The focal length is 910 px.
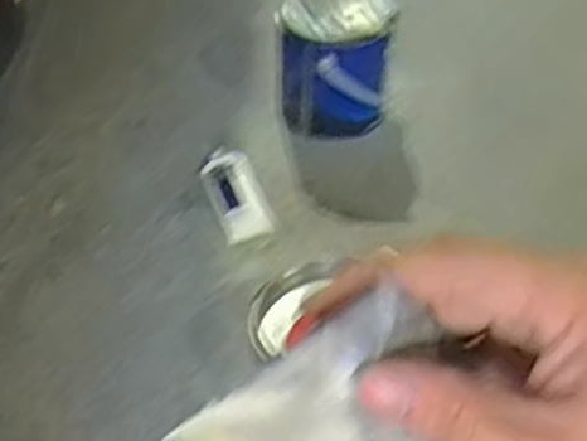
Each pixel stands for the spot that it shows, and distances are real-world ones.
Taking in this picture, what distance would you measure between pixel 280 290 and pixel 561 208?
0.64 meters

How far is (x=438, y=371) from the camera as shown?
261 millimetres

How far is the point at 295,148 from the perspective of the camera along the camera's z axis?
1188 mm

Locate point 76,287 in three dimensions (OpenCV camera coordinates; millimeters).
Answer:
(-252, 78, 1042)

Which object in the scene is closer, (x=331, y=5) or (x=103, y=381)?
(x=103, y=381)

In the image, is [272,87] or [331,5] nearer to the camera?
[331,5]

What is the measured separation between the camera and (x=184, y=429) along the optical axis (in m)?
0.24

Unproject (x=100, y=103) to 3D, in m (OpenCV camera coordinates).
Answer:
(-0.253, -0.152, 1.192)

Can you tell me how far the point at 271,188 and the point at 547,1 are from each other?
0.50 metres

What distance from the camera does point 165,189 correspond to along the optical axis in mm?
1112

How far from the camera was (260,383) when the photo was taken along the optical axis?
0.807 ft

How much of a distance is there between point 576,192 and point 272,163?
0.49m

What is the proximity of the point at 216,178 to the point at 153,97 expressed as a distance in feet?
0.56

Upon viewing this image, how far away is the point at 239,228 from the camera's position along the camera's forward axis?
42.33 inches

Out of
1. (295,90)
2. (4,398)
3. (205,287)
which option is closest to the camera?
(4,398)

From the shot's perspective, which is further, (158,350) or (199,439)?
(158,350)

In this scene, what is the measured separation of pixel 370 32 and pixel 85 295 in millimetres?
454

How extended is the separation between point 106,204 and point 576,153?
68.6 cm

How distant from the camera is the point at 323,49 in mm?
1104

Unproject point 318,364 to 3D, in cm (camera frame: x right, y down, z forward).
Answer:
(0.7, 4.0, 25.1)

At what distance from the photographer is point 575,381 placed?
0.25 m

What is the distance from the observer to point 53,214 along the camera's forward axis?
1.08 metres

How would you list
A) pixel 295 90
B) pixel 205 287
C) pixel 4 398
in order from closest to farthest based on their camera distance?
1. pixel 4 398
2. pixel 205 287
3. pixel 295 90
